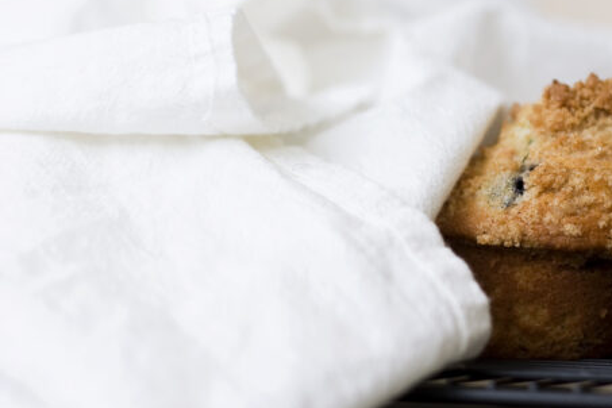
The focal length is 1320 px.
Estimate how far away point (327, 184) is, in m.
0.354
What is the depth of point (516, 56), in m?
0.482
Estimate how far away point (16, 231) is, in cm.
33.1
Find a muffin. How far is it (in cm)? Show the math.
Position in the image: (557, 223)
Edge pixels: (543, 355), (573, 85)
Apparent size = sqrt((573 - 543)**2 + (355 - 85)**2) = 272 px
True size ~ 7.5 cm
Depth = focal length * true size / apparent size = 1320 * 7.5 / 272 = 36.4 cm
